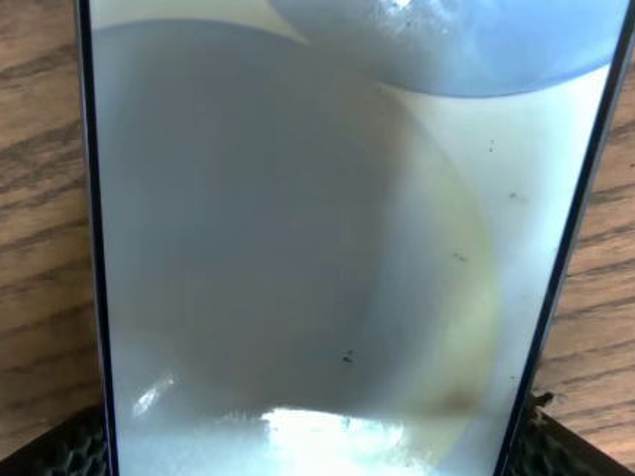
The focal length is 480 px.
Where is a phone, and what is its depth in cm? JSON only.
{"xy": [343, 146], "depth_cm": 7.0}
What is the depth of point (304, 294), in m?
0.078
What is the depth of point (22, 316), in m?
0.089
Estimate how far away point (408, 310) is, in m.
0.078
